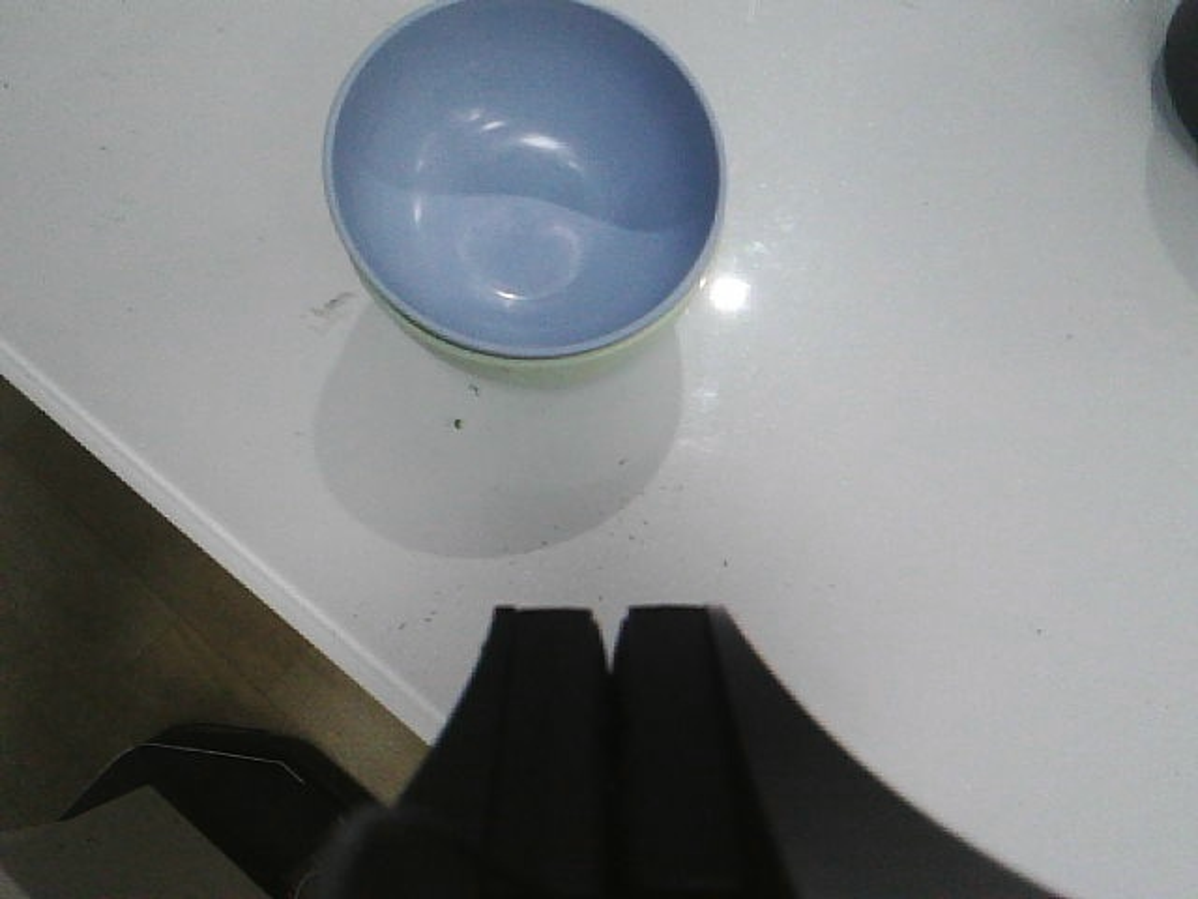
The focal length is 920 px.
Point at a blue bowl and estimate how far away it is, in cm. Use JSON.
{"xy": [526, 186], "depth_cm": 36.8}
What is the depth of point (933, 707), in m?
0.313
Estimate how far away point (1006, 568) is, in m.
0.332
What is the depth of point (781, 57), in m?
0.431
